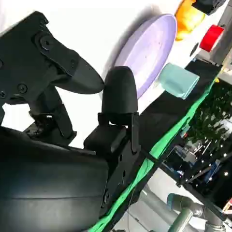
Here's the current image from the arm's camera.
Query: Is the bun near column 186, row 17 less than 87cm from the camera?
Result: yep
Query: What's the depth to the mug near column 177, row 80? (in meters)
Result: 0.530m
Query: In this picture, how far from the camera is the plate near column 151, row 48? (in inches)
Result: 15.0in
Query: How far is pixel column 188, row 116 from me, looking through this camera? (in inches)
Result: 46.5in
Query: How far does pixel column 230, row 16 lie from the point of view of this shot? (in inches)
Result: 68.7in
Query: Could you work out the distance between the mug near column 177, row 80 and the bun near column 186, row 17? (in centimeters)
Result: 17.8cm
